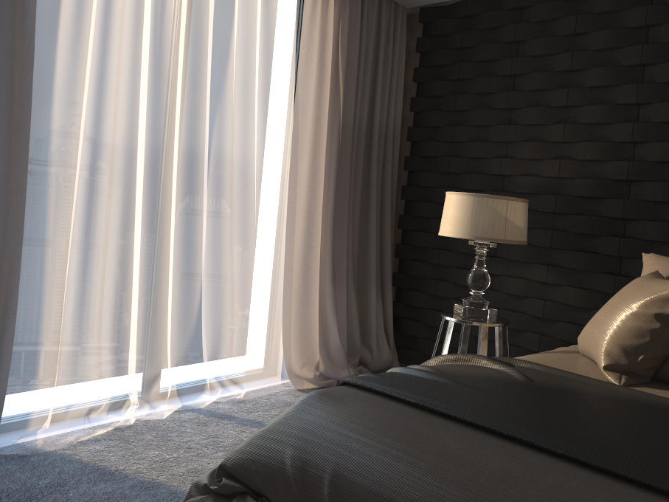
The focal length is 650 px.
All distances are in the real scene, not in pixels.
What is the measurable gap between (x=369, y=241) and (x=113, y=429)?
1.87 meters

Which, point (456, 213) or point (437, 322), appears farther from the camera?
point (437, 322)

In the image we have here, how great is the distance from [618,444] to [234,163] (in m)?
2.55

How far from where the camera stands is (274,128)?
364 centimetres

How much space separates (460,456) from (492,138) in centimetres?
275

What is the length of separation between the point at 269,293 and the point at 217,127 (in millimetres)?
990

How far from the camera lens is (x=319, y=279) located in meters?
4.02

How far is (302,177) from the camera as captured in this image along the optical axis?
12.6 feet

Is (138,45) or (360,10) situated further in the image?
(360,10)

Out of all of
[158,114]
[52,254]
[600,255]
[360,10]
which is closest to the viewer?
[52,254]

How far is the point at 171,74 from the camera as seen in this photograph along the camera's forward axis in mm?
3073

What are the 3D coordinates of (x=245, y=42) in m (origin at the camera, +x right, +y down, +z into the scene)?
(-0.45, -1.08, 3.44)

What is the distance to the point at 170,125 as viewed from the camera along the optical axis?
122 inches

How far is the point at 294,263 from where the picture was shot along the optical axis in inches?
153

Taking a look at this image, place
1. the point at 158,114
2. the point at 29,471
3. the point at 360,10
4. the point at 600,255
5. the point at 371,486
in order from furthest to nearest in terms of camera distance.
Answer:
the point at 360,10
the point at 600,255
the point at 158,114
the point at 29,471
the point at 371,486

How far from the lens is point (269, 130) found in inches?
143

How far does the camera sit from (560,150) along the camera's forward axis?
139 inches

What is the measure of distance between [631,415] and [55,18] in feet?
8.33

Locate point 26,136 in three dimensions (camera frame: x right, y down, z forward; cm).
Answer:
(-115, -43, 261)

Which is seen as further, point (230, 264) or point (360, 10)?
point (360, 10)

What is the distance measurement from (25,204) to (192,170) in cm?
83

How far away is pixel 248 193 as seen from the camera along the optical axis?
3552 millimetres

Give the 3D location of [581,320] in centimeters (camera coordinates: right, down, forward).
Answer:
(134, 38, 341)
